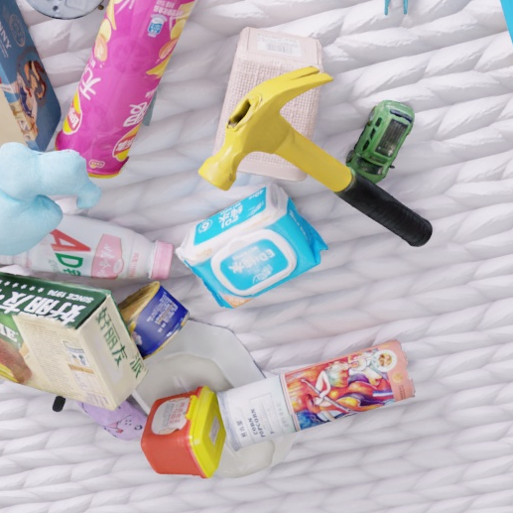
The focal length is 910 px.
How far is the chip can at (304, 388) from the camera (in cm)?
103.2
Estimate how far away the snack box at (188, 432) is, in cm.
104.3
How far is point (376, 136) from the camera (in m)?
0.870
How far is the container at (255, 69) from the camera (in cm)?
84.0
